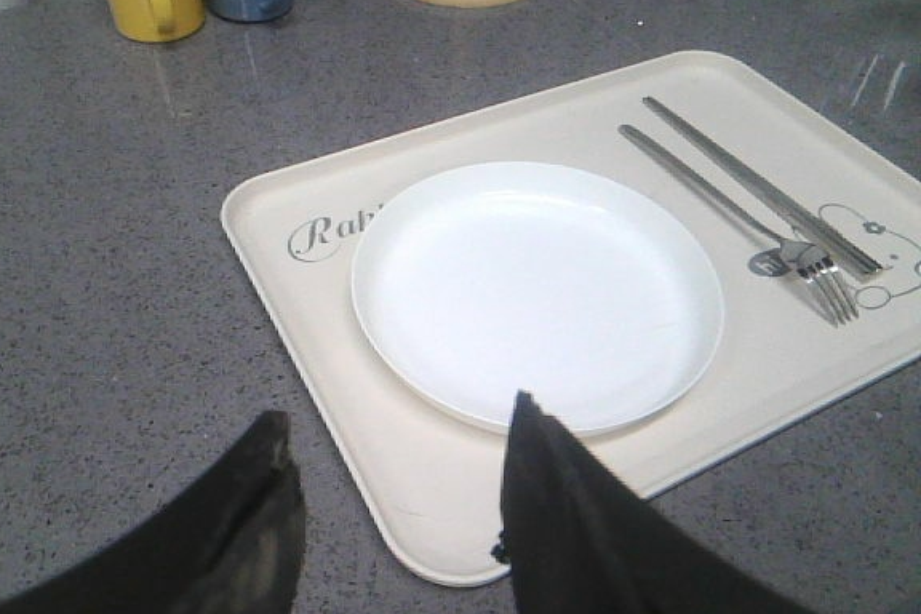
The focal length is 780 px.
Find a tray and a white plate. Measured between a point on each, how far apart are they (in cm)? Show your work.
Tray: at (426, 467), depth ≈ 33.8 cm
White plate: at (507, 279), depth ≈ 41.4 cm
Difference in the image plane ≈ 9.3 cm
Depth difference = 41.4 - 33.8 = 7.6 cm
Distance = sqrt(difference in the image plane^2 + depth difference^2) = sqrt(9.3^2 + 7.6^2) = 12.0 cm
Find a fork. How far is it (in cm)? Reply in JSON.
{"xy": [809, 259], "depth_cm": 42.2}
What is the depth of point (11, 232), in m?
0.44
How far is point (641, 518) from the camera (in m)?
0.09
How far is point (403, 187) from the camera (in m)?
0.47
